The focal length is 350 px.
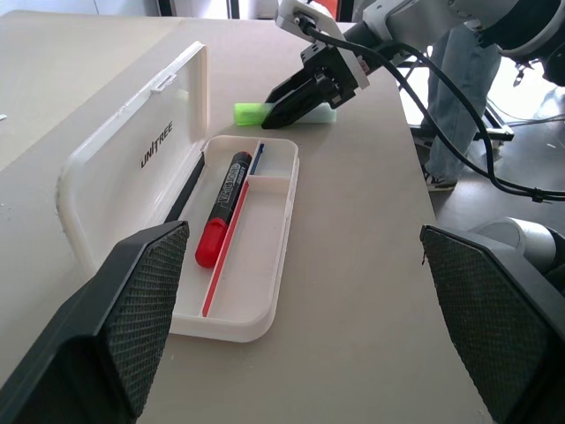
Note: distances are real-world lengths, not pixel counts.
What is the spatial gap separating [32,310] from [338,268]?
19.1cm

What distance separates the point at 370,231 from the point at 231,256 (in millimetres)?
102

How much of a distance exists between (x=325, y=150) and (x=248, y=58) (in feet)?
0.91

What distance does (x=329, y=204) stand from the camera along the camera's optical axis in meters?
0.28

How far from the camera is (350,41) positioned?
349mm

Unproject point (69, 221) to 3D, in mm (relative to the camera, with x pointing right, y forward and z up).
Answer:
(-92, 149, -3)

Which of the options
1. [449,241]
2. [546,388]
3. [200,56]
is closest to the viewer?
[546,388]

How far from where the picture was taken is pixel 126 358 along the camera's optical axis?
6.4cm

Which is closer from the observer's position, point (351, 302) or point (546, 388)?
point (546, 388)

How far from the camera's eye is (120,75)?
1.609 ft

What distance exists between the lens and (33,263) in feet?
0.78

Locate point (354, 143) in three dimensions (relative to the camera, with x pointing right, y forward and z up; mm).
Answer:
(74, 354, 71)

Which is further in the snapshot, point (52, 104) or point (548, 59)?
point (52, 104)

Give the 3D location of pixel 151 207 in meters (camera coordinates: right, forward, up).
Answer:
(-0.094, 0.251, 0.004)

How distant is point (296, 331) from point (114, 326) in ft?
0.48

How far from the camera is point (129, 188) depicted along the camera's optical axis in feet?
0.67

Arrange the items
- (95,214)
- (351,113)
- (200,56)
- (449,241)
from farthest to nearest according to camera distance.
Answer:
(351,113)
(200,56)
(95,214)
(449,241)

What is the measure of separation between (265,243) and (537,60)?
0.986 ft

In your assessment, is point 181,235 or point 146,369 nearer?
point 146,369

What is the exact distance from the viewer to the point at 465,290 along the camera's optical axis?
80mm

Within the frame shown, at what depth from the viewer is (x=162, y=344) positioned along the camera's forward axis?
0.267 feet

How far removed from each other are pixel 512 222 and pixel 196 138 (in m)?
0.37

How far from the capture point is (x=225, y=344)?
0.614ft
